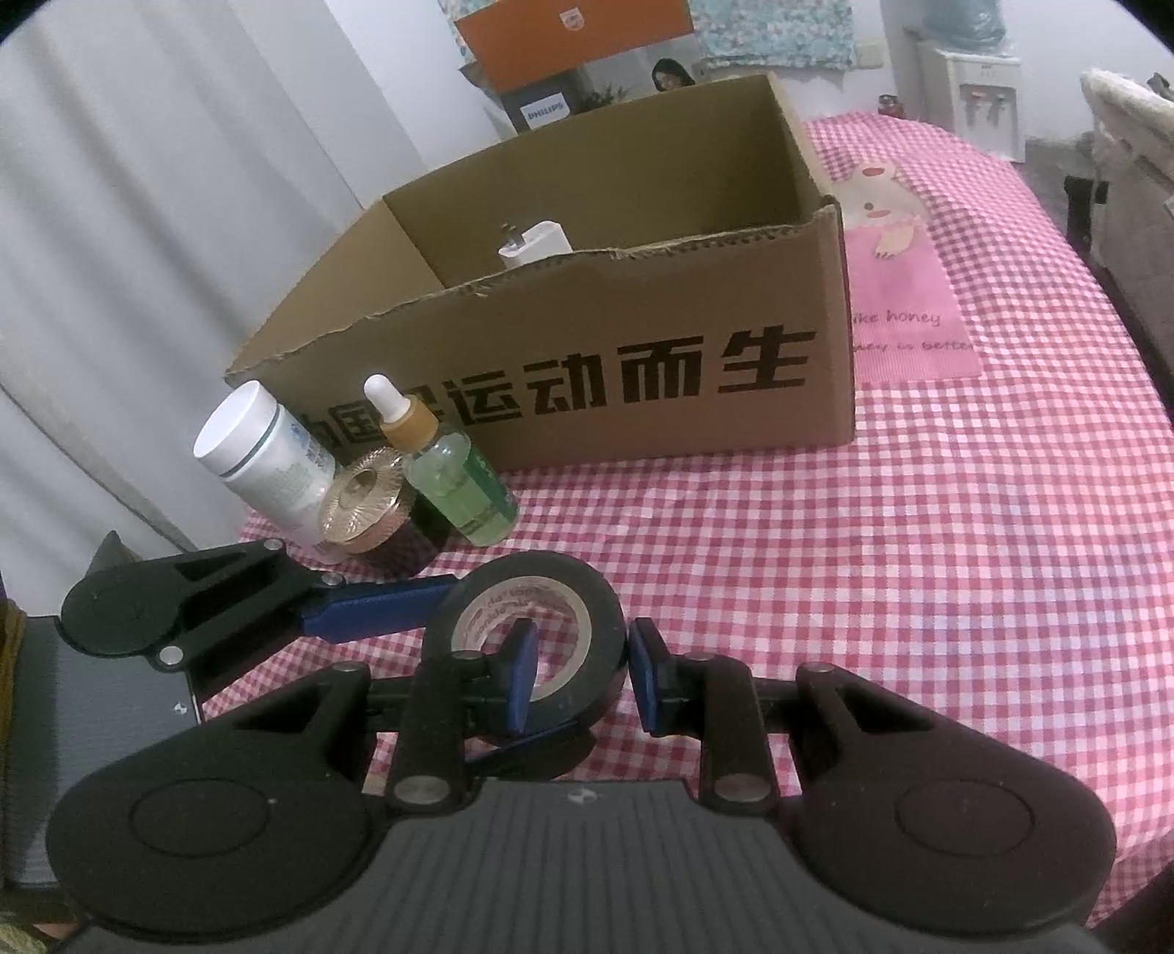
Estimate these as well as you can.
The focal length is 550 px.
1. To push the green dropper bottle at (446, 468) away from the white bottle at (254, 445), which side of the green dropper bottle at (446, 468) does my hand go on, left or right, from the camera's view?
Left.
2. For a product photo, which of the green dropper bottle at (446, 468) or the cardboard box at (698, 329) would need the bigger light tent?
The cardboard box.
3. Would light from a torch held at the green dropper bottle at (446, 468) have to travel right or left across the picture to reach the white bottle at (254, 445)?
Left.
